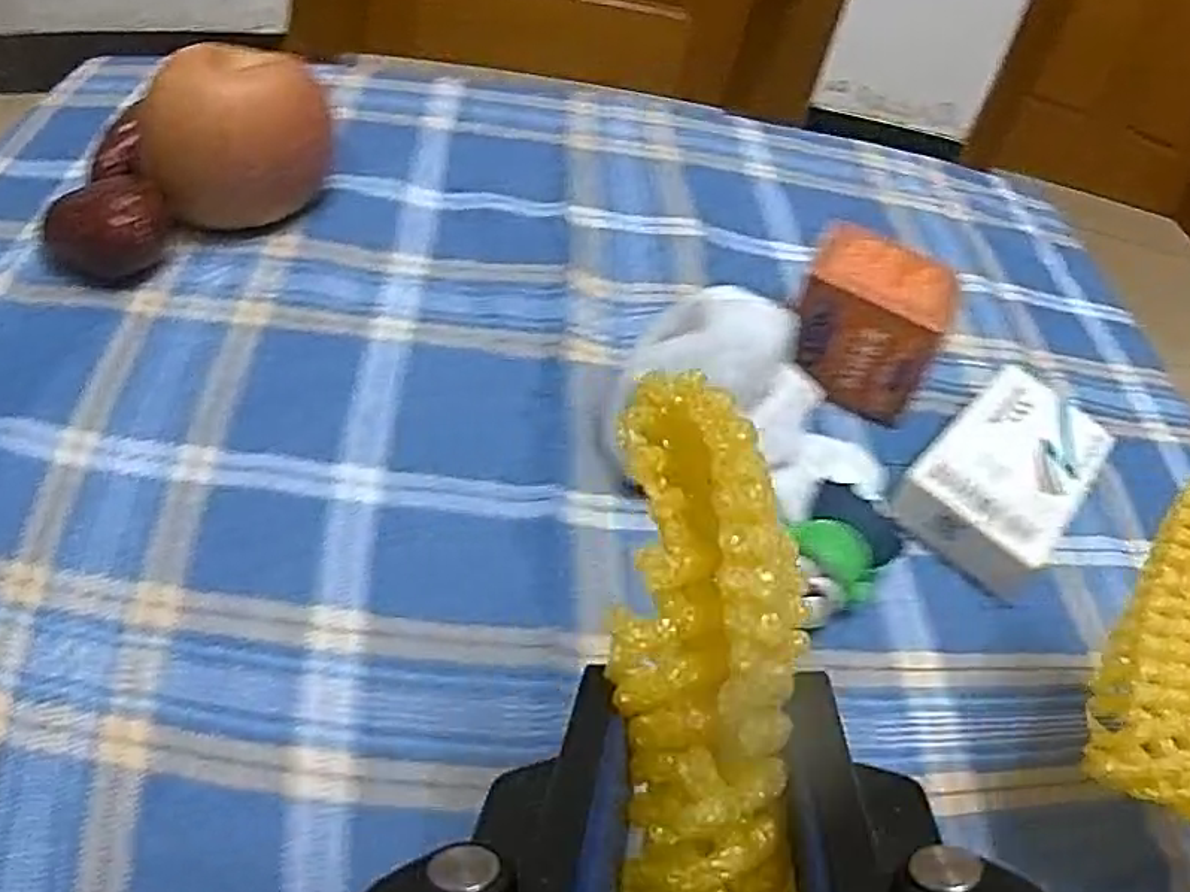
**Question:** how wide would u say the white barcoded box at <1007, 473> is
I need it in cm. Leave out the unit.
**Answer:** 5.0

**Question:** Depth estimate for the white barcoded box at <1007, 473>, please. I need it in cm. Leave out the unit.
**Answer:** 28.0

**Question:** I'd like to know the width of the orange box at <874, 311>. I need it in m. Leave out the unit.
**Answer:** 0.047

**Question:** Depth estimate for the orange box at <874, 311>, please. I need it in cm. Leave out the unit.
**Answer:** 28.5

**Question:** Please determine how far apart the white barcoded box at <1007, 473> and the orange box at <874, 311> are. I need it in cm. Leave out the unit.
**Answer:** 6.6

